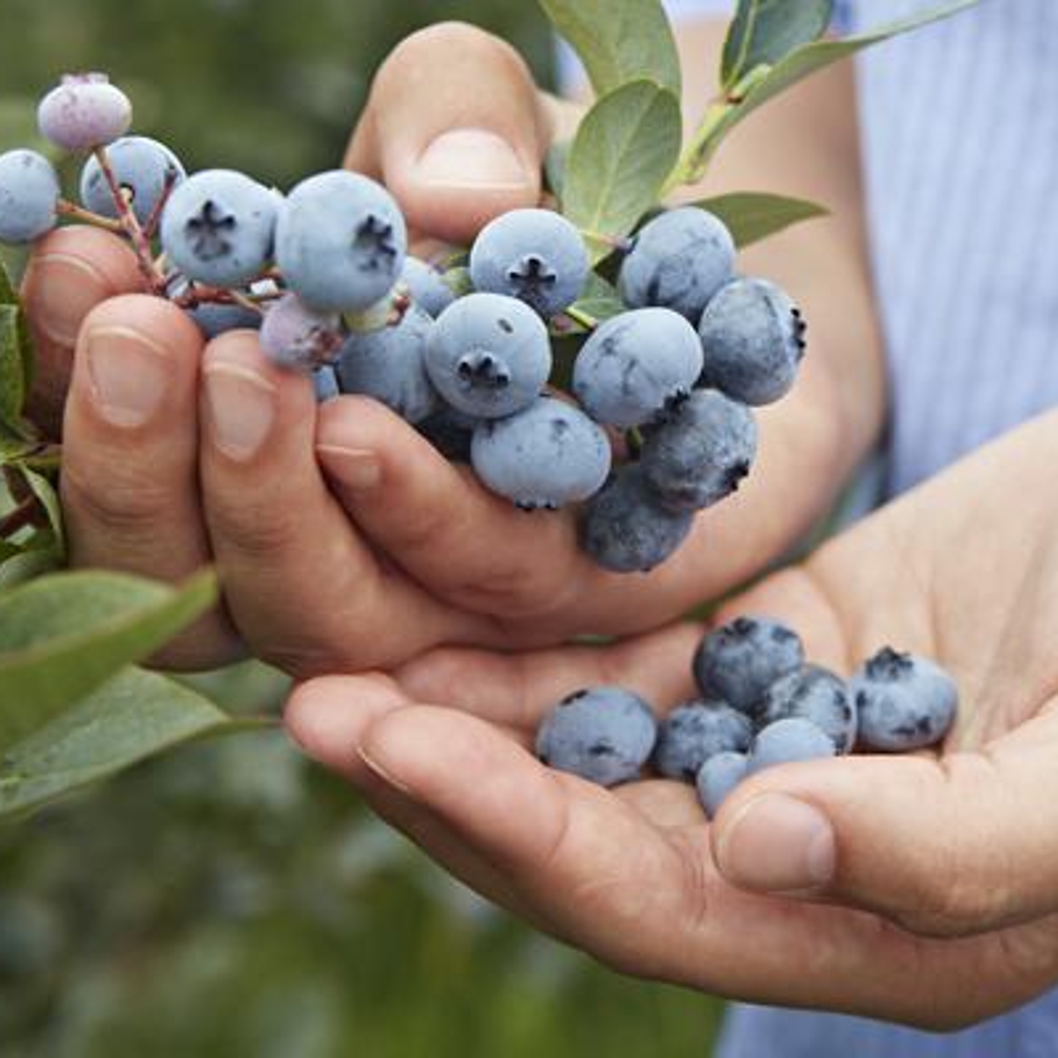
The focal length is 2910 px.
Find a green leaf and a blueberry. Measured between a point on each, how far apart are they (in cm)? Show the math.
Green leaf: at (22, 675), depth ≈ 32.1 cm
Blueberry: at (339, 242), depth ≈ 37.7 cm
Difference in the image plane ≈ 6.0 cm
Depth difference = 37.7 − 32.1 = 5.6 cm
Straight-line distance = √(difference in the image plane² + depth difference²) = √(6.0² + 5.6²) = 8.2 cm
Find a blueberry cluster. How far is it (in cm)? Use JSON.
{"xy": [450, 321], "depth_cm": 40.5}
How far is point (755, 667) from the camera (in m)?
0.489
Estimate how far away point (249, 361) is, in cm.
39.3
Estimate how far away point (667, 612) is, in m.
0.521
